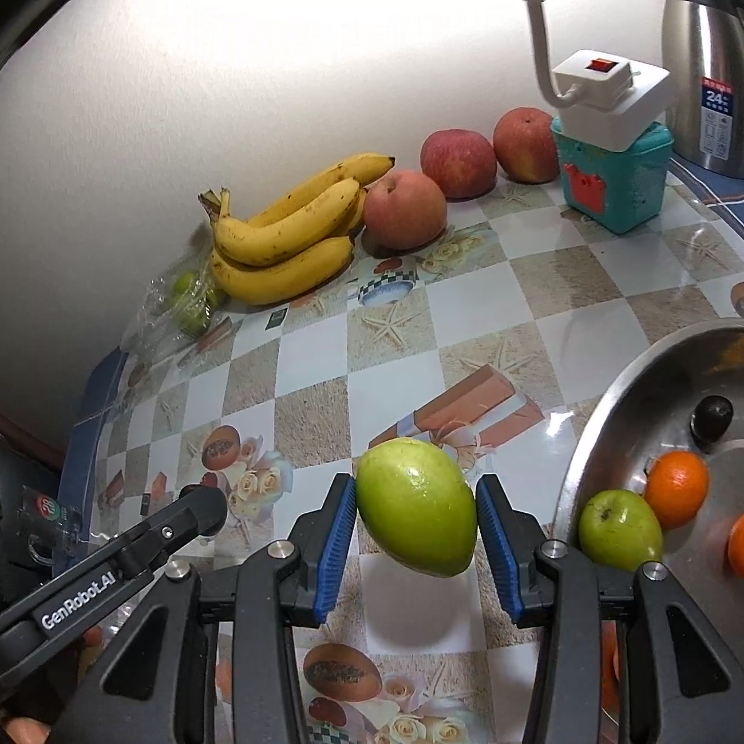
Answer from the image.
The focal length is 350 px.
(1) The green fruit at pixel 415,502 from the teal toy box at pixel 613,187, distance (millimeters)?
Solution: 249 millimeters.
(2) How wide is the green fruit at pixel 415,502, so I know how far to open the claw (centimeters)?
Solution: 3.6 centimeters.
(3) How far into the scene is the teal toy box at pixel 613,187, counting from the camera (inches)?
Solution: 7.5 inches.
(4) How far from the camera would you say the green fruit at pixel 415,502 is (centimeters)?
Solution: 10.4 centimeters.
